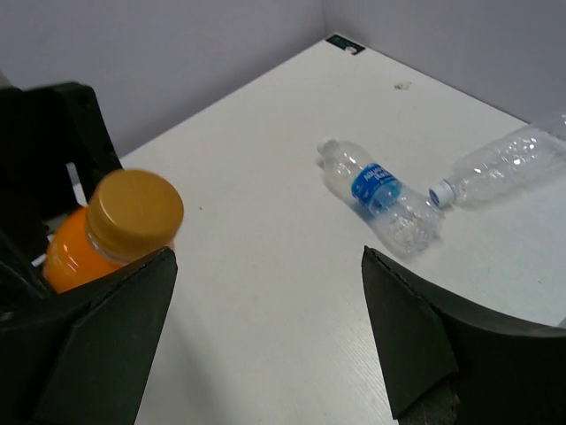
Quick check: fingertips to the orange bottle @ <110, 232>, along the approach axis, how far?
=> 0.005 meters
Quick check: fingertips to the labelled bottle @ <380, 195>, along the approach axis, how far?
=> 0.231 meters
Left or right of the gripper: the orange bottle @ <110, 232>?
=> left
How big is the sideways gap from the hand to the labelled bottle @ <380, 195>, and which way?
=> 0.133 meters to the right
